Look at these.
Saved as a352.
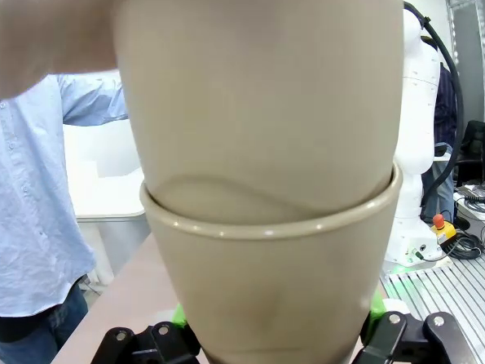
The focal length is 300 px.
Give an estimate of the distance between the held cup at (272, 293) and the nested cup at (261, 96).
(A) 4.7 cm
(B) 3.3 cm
A
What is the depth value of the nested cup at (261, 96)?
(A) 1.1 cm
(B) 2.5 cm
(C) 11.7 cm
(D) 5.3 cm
D
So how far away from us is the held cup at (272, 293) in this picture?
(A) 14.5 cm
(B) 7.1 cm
B
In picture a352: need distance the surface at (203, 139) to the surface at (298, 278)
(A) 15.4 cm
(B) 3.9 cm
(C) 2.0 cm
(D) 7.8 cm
B
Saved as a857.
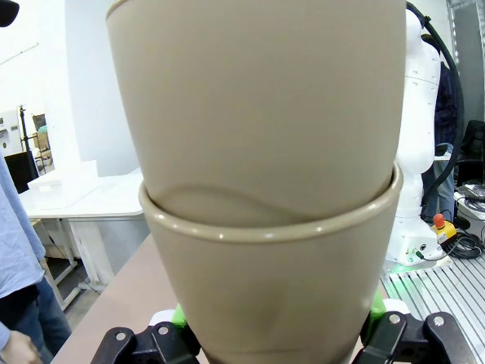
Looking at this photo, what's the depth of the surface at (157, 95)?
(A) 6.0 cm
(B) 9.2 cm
A
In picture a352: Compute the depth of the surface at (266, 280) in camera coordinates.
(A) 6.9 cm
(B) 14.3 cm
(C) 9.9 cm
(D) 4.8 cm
A
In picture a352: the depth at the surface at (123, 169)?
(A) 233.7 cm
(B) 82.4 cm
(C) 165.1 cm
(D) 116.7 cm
A
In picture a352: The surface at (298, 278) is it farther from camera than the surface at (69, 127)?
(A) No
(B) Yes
A
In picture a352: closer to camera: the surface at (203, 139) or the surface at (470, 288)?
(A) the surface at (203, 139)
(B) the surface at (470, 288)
A
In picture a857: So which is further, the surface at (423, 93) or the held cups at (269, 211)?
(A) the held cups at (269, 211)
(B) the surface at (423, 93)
B
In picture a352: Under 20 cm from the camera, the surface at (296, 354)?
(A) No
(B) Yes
B
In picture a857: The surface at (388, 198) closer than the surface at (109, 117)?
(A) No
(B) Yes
B
